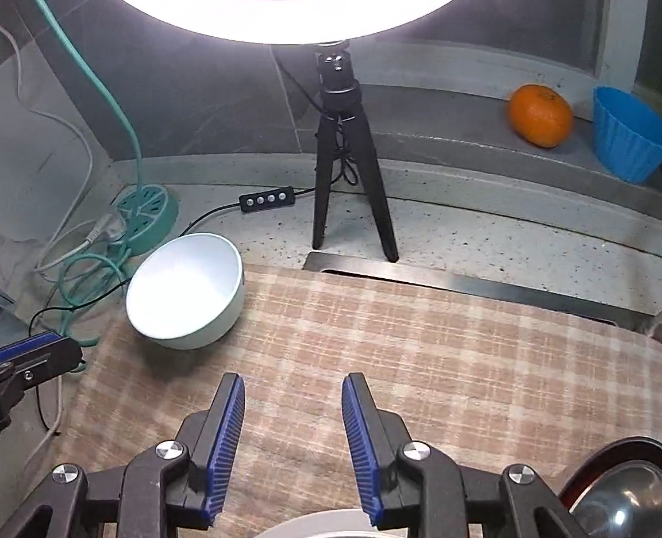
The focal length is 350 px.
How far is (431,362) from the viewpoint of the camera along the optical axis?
0.27 meters

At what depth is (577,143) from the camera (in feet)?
1.05

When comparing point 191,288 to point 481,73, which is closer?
point 191,288

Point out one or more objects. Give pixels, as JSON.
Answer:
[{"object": "shiny metal bowl", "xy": [630, 514]}]

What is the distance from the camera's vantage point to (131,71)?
350 mm

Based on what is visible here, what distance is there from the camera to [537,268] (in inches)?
13.40

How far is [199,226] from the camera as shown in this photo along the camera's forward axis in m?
0.44

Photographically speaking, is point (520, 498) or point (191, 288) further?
point (191, 288)

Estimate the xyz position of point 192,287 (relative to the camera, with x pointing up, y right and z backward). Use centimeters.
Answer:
(-1.5, -11.6, -28.4)

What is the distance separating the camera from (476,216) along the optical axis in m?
0.39

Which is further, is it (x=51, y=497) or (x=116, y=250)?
(x=116, y=250)

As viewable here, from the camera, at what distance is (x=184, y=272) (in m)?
0.30

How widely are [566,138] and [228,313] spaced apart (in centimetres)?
37.8

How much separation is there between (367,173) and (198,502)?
0.28m

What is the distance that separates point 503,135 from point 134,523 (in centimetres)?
41.9

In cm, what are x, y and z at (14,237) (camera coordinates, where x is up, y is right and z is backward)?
(5.5, -44.6, -35.5)

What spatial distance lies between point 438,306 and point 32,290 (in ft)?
1.77

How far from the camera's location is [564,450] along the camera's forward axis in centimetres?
20.7
